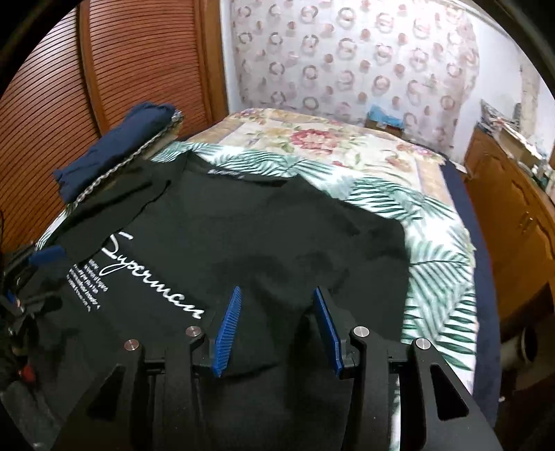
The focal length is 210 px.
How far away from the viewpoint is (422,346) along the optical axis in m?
0.059

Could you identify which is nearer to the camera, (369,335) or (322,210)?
(369,335)

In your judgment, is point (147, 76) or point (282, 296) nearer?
point (282, 296)

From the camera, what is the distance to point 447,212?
22.1 cm

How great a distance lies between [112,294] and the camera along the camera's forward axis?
15.5 centimetres

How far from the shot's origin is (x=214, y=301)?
15.3cm

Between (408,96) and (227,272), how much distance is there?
76.17 inches

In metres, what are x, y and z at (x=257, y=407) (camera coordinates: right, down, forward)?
(-0.011, 0.103, 0.099)

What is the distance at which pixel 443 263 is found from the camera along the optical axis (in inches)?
6.77

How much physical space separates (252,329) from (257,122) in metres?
1.201

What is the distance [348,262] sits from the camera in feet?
0.555

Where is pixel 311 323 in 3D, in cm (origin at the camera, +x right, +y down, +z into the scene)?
(2.3, 5.6, 13.0)

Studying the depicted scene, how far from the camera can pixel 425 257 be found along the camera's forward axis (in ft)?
0.587

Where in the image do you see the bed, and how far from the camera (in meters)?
(434, 243), 0.190 meters

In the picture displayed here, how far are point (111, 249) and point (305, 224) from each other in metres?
0.212

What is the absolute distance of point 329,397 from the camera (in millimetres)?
100

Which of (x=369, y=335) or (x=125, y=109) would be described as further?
(x=125, y=109)

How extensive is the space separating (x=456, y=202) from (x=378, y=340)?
36.31 inches
